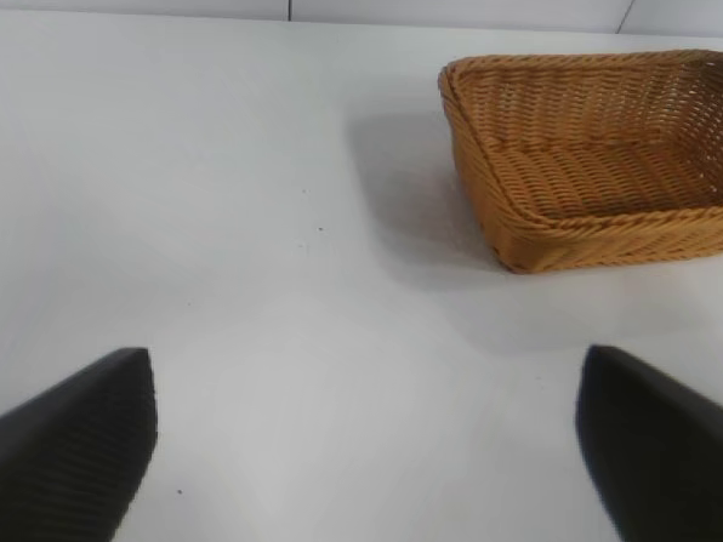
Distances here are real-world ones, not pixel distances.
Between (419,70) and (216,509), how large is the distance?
456 mm

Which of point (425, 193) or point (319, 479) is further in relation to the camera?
point (425, 193)

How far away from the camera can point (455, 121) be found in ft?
1.524

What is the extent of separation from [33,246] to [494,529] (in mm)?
361

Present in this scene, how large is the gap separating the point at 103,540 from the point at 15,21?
2.095 ft

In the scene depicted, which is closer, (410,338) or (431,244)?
(410,338)

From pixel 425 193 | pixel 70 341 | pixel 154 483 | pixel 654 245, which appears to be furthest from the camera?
pixel 425 193

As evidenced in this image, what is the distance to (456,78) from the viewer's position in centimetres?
48.2

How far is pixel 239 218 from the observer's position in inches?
19.17

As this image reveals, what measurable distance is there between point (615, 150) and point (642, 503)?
522 millimetres

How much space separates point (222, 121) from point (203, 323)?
0.208 meters

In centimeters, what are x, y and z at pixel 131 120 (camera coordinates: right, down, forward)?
(-19.6, -12.9, 54.0)

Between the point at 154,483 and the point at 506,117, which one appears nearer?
the point at 154,483

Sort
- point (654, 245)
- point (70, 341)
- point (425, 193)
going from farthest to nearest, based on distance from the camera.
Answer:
1. point (425, 193)
2. point (654, 245)
3. point (70, 341)

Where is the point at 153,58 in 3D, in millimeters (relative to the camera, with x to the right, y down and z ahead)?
(-195, -200, 594)

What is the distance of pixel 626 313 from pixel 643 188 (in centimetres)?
12.9

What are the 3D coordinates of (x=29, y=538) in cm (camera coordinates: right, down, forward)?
(-4.3, 3.5, 8.3)

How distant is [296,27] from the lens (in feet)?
2.138

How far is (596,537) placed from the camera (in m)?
0.371

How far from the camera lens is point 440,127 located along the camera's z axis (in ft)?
1.905

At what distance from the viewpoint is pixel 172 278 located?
1.465ft

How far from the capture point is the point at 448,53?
0.655m

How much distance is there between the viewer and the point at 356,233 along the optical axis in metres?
0.491
